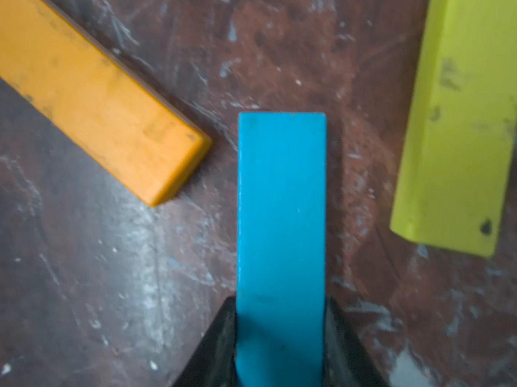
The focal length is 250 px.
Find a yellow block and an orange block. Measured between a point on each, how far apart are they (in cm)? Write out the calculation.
Yellow block: at (467, 105), depth: about 8.4 cm
Orange block: at (82, 85), depth: about 8.6 cm
Difference across the image: about 13.0 cm
Depth difference = 8.6 - 8.4 = 0.2 cm
Distance = sqrt(difference across the image^2 + depth difference^2) = sqrt(13.0^2 + 0.2^2) = 13.0 cm
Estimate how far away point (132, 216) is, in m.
0.099
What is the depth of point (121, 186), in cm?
9.9
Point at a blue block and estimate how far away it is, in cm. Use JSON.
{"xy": [281, 209], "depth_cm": 8.4}
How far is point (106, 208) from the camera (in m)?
0.099
